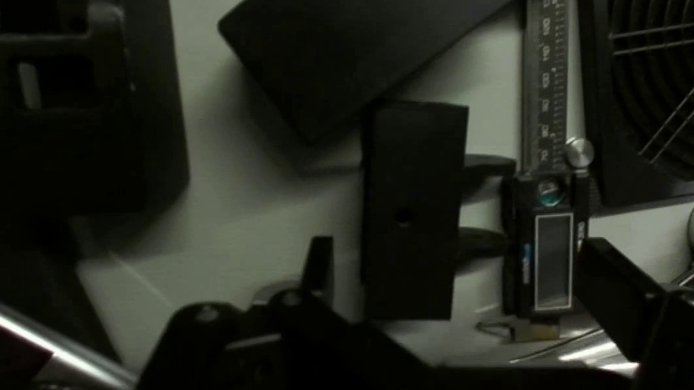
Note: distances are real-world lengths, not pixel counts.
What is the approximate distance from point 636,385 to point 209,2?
0.556 feet

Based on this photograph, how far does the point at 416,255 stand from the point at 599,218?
0.266ft

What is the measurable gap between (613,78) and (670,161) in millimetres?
41

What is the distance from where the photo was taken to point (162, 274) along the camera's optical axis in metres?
0.199

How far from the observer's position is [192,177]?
0.188 m

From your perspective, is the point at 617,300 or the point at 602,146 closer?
the point at 617,300

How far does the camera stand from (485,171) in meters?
0.186

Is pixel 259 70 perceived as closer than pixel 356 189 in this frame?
Yes

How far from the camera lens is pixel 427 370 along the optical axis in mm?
86

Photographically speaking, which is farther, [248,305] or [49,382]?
[248,305]

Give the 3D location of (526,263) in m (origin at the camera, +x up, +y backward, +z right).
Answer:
(-0.027, -0.186, 0.070)

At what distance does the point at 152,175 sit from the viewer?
0.156 meters

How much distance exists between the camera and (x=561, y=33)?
175 mm

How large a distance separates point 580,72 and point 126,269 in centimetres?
19.6

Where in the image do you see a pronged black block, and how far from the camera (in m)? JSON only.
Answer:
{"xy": [413, 180], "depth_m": 0.168}

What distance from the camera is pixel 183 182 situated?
0.184m

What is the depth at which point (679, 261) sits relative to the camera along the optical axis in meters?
0.196

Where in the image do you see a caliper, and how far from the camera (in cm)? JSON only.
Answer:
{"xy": [553, 265], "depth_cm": 18.4}

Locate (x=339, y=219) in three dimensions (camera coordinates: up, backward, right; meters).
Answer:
(-0.010, -0.194, -0.003)
